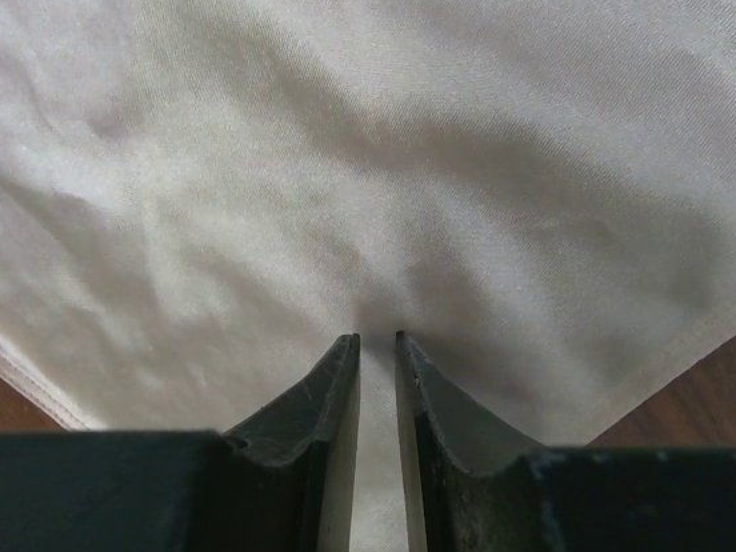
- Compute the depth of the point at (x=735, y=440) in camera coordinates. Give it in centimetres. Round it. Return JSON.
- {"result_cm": 13}
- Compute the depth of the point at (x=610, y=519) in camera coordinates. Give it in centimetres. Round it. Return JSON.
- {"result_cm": 3}
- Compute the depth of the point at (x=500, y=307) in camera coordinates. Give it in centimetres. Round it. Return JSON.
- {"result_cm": 14}
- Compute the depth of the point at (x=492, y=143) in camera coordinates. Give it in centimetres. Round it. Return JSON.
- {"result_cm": 12}
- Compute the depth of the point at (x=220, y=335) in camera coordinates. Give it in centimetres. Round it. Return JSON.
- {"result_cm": 18}
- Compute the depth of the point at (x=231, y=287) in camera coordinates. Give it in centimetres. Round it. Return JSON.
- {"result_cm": 17}
